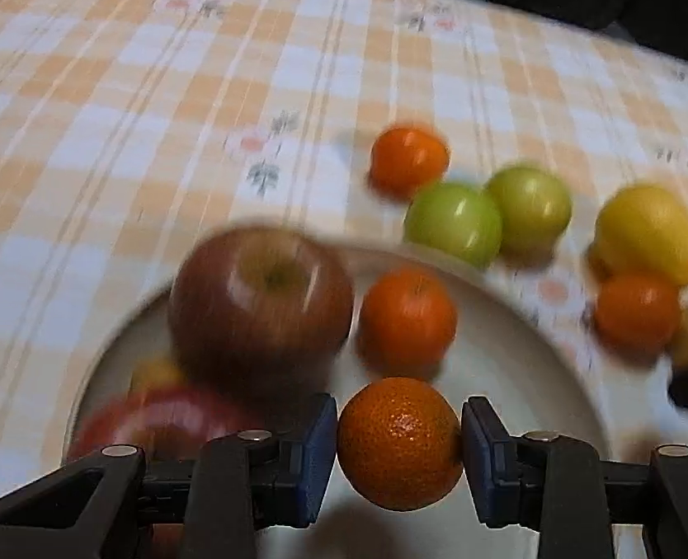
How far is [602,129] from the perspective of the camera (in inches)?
16.12

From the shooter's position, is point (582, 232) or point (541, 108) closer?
point (582, 232)

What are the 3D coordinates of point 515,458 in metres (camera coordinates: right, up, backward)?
(0.032, -0.034, -0.110)

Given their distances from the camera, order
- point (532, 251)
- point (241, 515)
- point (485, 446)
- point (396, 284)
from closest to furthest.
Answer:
point (241, 515)
point (485, 446)
point (396, 284)
point (532, 251)

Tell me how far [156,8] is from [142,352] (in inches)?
12.12

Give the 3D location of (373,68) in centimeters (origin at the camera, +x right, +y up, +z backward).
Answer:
(1.9, 14.3, -40.3)

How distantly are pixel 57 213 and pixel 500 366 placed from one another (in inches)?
8.63

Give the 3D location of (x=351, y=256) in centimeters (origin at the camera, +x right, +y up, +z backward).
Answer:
(0.3, 1.0, -25.9)

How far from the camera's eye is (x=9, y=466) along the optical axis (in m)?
0.20

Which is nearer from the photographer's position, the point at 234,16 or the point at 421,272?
the point at 421,272

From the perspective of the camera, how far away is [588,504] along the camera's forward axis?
7.7 centimetres

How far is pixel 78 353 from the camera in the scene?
0.24 m

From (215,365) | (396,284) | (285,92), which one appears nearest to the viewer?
(215,365)

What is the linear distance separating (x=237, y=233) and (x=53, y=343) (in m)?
0.10

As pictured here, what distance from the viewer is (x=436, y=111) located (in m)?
0.38

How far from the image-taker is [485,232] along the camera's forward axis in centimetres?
26.6

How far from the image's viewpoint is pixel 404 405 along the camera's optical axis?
5.86 inches

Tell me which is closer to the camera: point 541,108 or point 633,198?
point 633,198

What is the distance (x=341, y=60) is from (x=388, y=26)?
2.86 inches

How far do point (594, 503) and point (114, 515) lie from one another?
67mm

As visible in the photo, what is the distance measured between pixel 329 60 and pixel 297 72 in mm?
30

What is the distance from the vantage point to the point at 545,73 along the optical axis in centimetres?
44.9

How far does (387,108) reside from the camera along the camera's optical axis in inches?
14.81
